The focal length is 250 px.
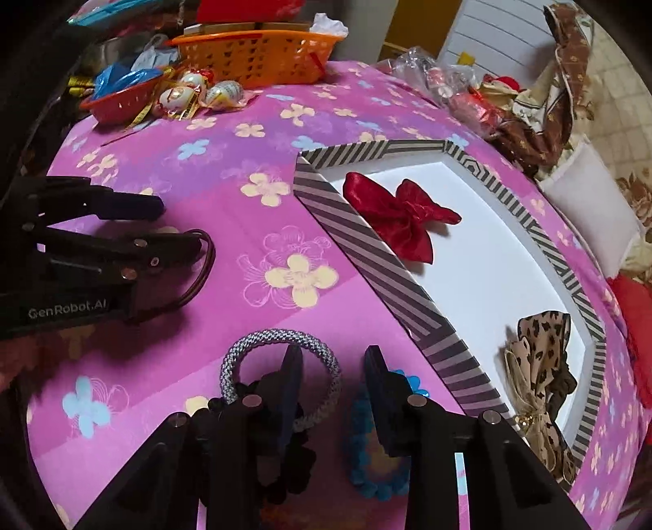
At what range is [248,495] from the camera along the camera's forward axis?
0.038 meters

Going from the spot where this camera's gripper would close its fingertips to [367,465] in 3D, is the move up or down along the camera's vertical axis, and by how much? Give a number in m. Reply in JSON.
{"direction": "down", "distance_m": 0.052}

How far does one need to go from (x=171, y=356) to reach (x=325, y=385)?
8.4 centimetres

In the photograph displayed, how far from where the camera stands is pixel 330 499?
9.3 cm

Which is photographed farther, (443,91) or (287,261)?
(443,91)

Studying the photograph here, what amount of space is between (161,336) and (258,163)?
0.557 feet

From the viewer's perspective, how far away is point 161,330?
0.118 m

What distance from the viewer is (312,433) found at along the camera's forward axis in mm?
111

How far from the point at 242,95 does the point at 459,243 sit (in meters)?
0.333

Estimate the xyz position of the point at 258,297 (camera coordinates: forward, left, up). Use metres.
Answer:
(0.142, 0.040, -0.005)

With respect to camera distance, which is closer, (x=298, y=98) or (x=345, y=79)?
(x=298, y=98)

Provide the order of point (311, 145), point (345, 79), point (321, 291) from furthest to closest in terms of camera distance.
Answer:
point (345, 79)
point (311, 145)
point (321, 291)

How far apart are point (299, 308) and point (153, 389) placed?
0.316 ft

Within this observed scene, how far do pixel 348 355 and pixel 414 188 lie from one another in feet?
0.510

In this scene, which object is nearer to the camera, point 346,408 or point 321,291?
point 346,408

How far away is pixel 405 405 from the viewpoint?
0.236 feet

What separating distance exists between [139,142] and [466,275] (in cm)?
38.2

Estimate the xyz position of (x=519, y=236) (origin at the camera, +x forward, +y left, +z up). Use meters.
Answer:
(0.233, -0.230, 0.064)

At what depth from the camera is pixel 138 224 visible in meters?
0.148

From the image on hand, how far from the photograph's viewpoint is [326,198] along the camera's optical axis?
0.154 metres

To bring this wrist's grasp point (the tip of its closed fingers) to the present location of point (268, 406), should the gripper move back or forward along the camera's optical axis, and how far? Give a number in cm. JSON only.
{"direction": "back", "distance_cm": 5.8}

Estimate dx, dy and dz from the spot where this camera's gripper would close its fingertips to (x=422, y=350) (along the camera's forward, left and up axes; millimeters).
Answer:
(12, -56, 0)

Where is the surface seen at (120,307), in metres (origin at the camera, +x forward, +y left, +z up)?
(0.070, 0.078, -0.007)

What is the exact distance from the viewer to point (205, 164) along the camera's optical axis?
0.634 ft

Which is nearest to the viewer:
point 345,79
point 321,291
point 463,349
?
point 463,349

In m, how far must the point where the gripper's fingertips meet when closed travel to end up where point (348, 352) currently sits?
0.013

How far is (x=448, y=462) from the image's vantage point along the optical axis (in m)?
0.047
